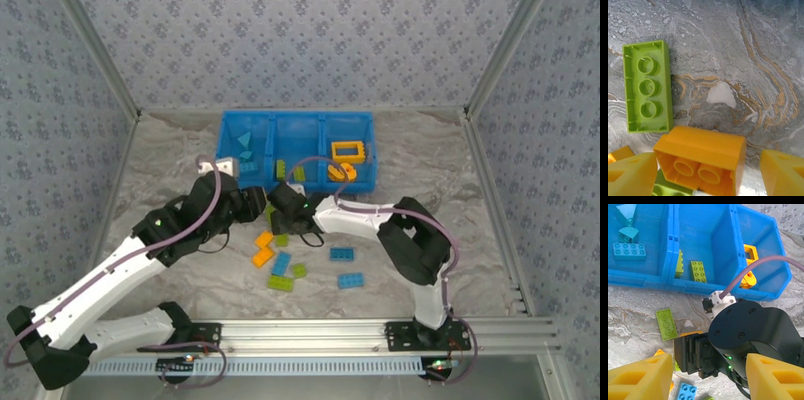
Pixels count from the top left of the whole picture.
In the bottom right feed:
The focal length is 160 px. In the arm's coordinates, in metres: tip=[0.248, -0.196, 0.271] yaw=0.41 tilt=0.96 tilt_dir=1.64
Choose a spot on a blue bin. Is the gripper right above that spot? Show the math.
Blue bin: pixel (631, 279)
Going straight down, the gripper lands at: (652, 371)
Error right in the image ≈ -0.066 m
Error up in the image ≈ 0.156 m
Image right, in the arm's axes = (cos(yaw), sin(yaw)) = (cos(0.41), sin(0.41)) = (0.917, 0.399)
Image up, in the arm's axes = (-sin(yaw), cos(yaw)) = (-0.399, 0.917)
Move = error right · image right + error up · image up = -0.066 · (0.917, 0.399) + 0.156 · (-0.399, 0.917) = (-0.123, 0.117) m
Goal = tip + move = (0.248, -0.196) + (-0.123, 0.117) = (0.125, -0.079) m
Distance to move = √((-0.123)² + 0.117²) = 0.170 m
Lined up (within 0.02 m)? 0.170 ≥ 0.02, so no
